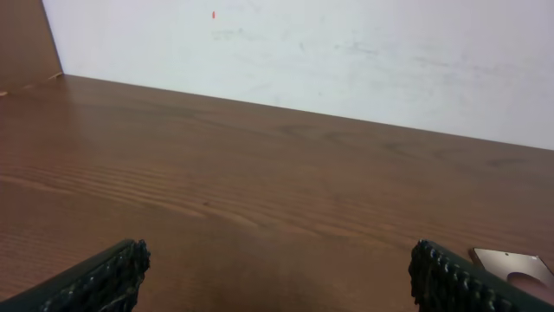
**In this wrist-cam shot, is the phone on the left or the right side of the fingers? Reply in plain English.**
Pretty sure it's right.

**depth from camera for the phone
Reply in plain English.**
About 0.305m from the camera.

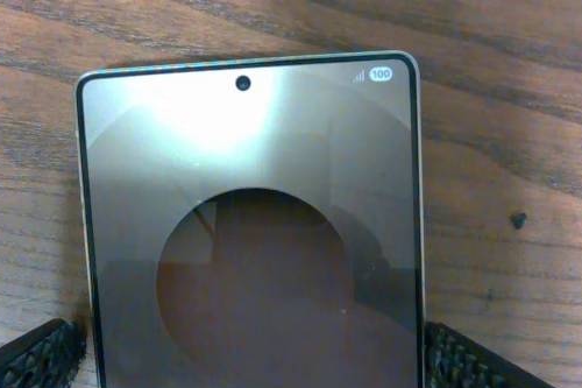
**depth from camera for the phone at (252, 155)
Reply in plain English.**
About 0.085m from the camera.

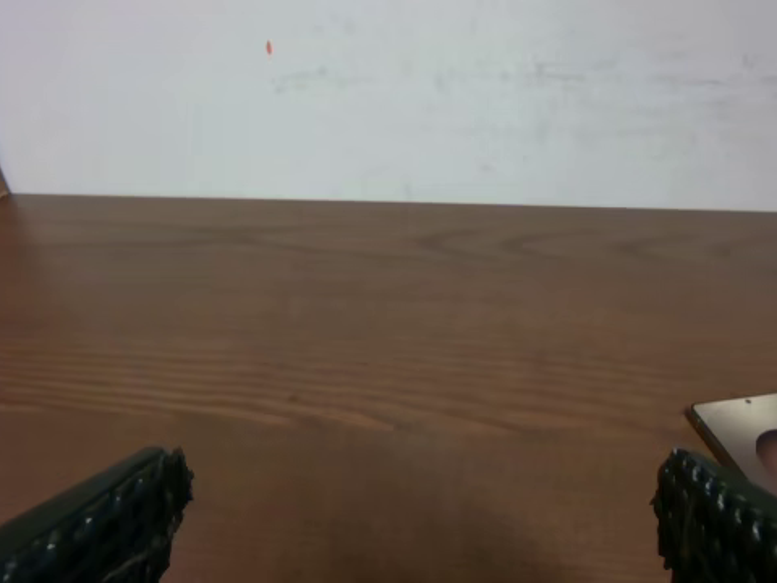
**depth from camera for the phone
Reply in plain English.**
About 0.301m from the camera.

